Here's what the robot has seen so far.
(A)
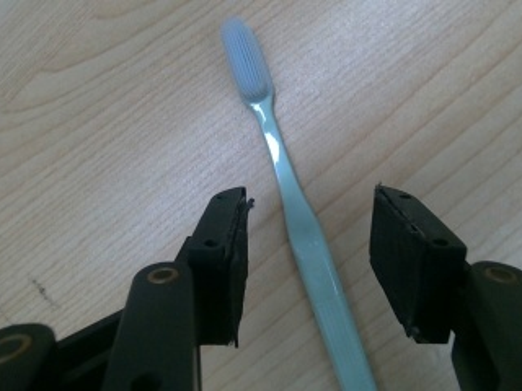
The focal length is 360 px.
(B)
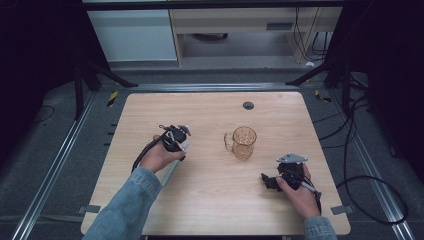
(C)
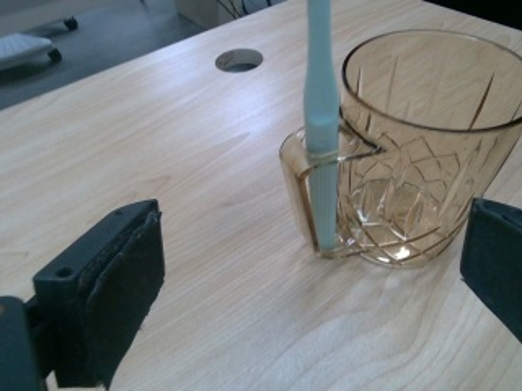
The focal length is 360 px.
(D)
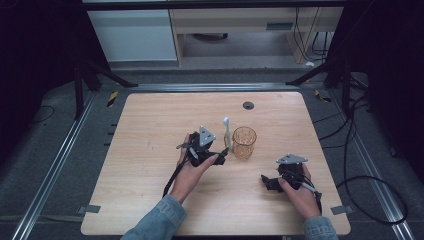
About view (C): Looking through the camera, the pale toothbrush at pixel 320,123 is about 12.5 centimetres away.
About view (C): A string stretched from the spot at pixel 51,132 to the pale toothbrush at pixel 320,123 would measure 27.4 centimetres.
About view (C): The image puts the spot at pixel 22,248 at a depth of 23.1 centimetres.
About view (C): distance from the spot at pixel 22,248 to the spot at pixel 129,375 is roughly 11.9 centimetres
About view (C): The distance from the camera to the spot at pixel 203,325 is 18.6 centimetres.
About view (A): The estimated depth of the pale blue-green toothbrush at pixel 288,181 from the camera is 13.0 centimetres.
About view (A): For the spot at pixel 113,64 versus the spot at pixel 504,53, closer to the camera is the spot at pixel 504,53.
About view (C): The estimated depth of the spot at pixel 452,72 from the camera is 17.1 centimetres.
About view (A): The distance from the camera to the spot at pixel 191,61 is 13.5 centimetres.
